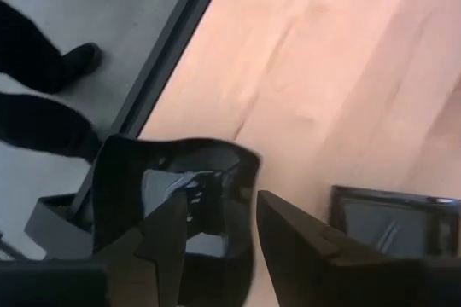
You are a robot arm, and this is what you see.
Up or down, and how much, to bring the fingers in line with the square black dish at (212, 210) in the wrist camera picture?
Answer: 2.4 cm down
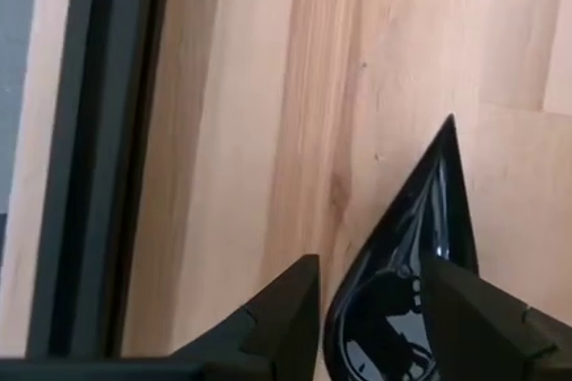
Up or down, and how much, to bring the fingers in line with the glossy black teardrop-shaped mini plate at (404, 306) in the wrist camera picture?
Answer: 1.8 cm down
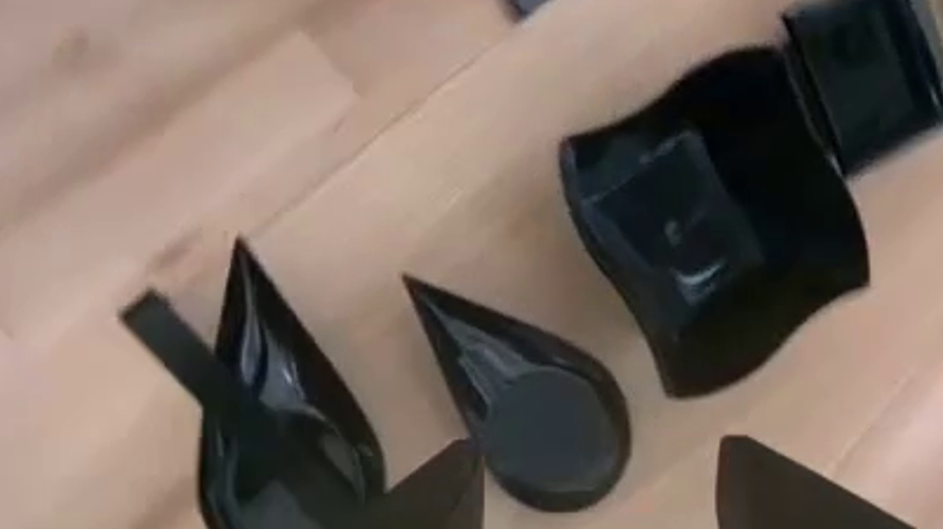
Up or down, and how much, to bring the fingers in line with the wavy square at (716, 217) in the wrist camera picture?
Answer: 0.8 cm up
